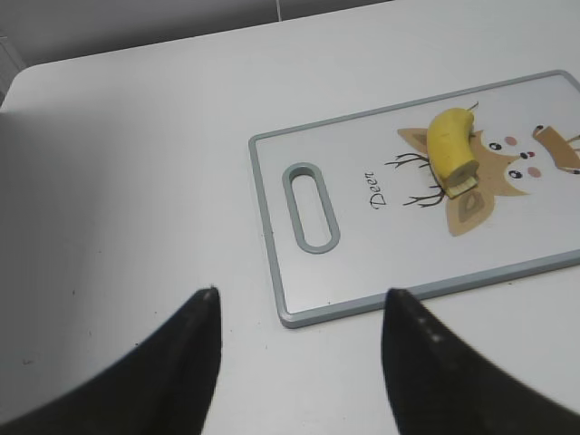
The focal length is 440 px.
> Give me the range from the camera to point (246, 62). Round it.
~57 cm
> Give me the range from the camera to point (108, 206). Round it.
~44 cm
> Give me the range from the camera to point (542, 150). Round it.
~43 cm
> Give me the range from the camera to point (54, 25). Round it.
~60 cm
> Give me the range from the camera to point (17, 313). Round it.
~37 cm
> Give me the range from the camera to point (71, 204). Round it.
~44 cm
